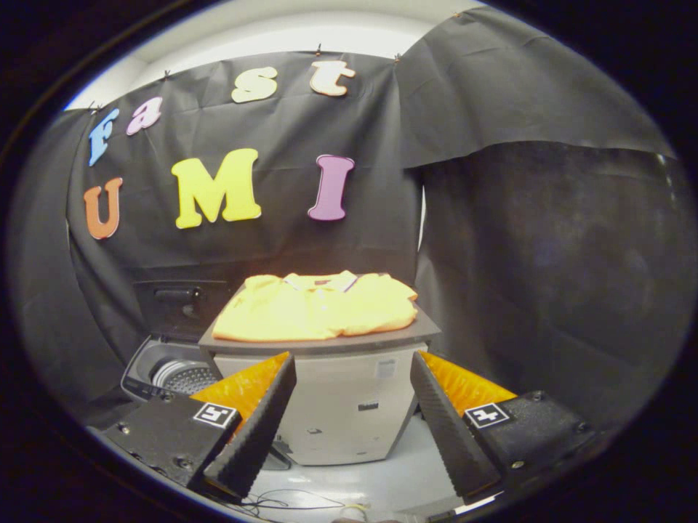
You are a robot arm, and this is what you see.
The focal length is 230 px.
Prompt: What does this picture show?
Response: A fisheye view past two black and orange gripper jaws shows a yellow garment lying on a pale cabinet, with colourful letters on a black curtain behind it.

Prompt: Please tell me the depth of the folded yellow shirt @ x=316, y=307 as seen from the camera. Use inches.
Response: About 15.1 inches

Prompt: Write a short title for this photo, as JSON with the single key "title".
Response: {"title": "Gripper Facing a Cabinet in a Black-Curtained Room"}

Prompt: Check whether the distance from the camera to the point at x=332, y=248 is below 20 inches. (Y/N)
Response: N

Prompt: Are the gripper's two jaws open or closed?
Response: The two jaws are open, with a gap between them.

